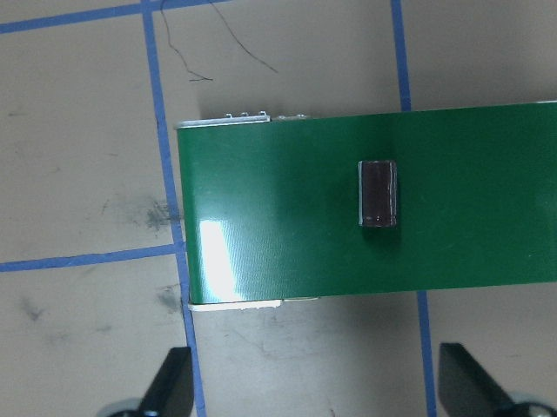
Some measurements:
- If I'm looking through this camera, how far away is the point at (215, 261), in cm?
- 34.9cm
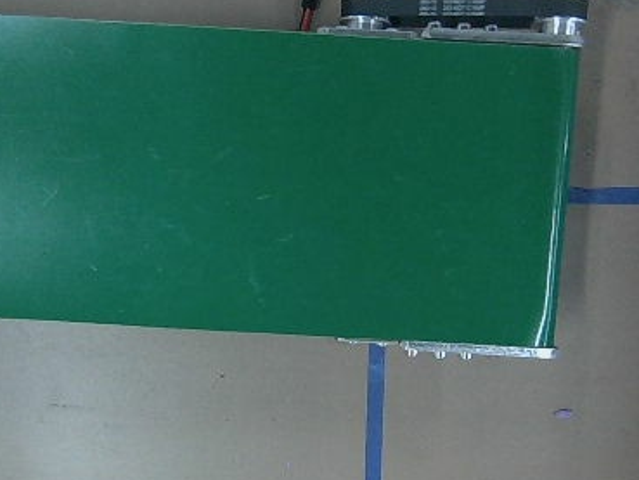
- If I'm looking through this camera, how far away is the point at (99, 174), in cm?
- 40.4cm
